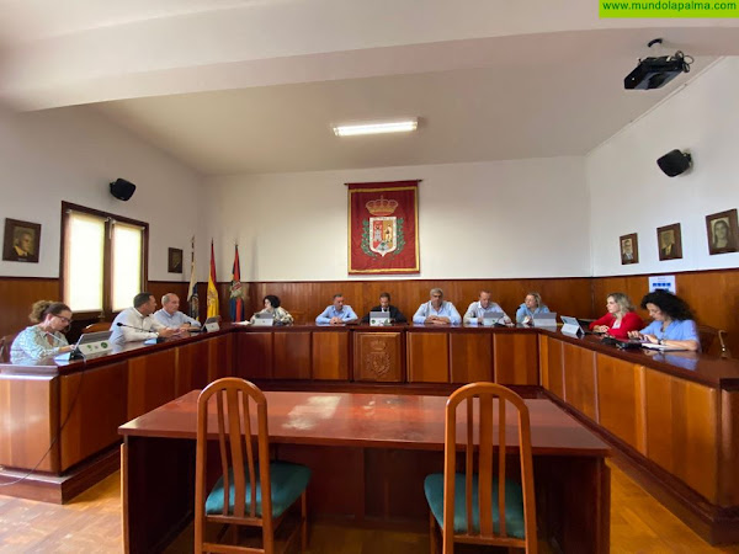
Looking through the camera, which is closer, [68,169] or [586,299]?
[68,169]

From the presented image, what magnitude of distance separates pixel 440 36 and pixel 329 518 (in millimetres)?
2885

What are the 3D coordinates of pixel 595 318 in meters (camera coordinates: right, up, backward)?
(3.47, -0.63, -5.17)

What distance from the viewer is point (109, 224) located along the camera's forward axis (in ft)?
13.1

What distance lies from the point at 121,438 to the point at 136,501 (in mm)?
1338

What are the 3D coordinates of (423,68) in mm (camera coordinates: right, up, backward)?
(375, 1463, -2359)

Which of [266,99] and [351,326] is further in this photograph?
[351,326]

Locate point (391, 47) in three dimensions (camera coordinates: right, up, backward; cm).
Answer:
(14, 146, -214)

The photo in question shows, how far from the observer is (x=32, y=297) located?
313cm

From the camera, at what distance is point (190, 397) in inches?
71.7

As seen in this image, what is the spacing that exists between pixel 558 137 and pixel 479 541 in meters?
4.86

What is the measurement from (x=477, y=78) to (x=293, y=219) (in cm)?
355

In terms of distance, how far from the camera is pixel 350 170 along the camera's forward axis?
5613 mm

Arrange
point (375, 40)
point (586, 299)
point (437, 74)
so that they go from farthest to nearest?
point (586, 299) → point (437, 74) → point (375, 40)

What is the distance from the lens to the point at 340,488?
1818 millimetres

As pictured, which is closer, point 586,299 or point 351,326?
point 351,326

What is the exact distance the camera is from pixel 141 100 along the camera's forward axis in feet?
11.2

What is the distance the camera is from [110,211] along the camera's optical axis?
158 inches

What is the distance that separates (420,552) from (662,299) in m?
2.31

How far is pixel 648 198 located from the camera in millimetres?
3883

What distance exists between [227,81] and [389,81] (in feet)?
4.72

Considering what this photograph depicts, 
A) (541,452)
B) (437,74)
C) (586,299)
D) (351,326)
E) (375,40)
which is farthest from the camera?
(586,299)

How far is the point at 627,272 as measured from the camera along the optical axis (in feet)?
14.3
